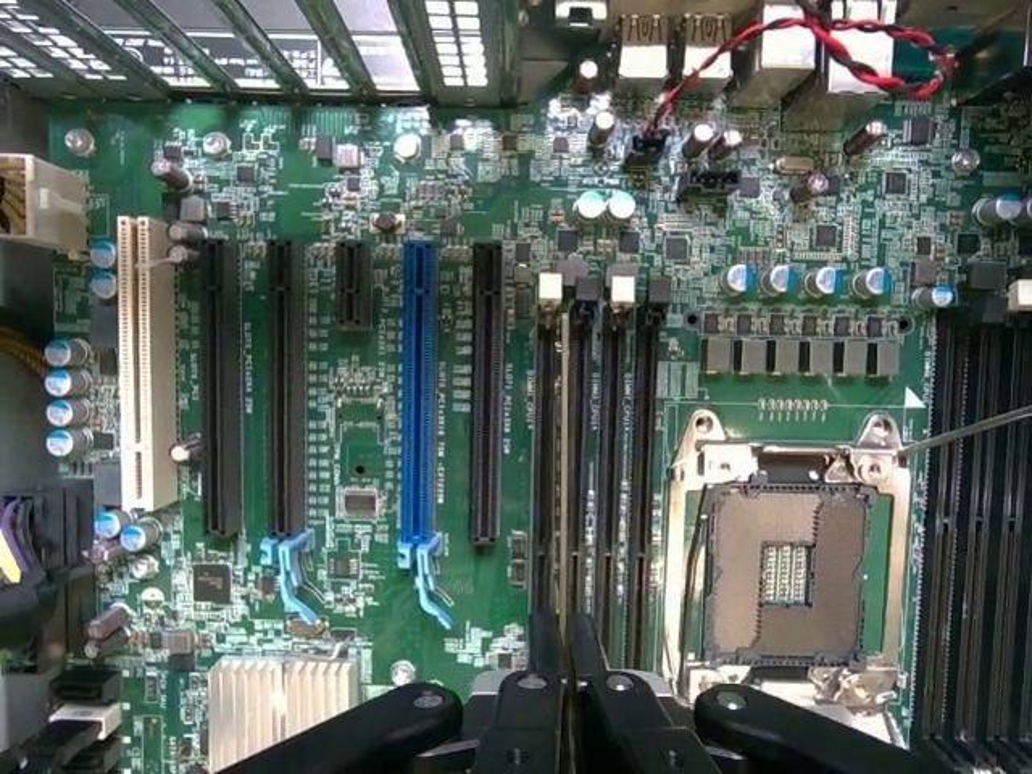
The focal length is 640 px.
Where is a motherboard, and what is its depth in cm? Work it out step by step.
Location: (436, 374)
Opposite edges: (50, 440), (929, 420)
Size in the image = √((929 − 50)² + (440 − 420)²) = 879 px
Physical size ≈ 27.3 cm
Depth = focal length × physical size / size in the image = 640 × 27.3 / 879 = 19.9 cm
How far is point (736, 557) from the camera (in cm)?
20.1
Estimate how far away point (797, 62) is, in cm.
16.5
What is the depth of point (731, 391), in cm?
19.9
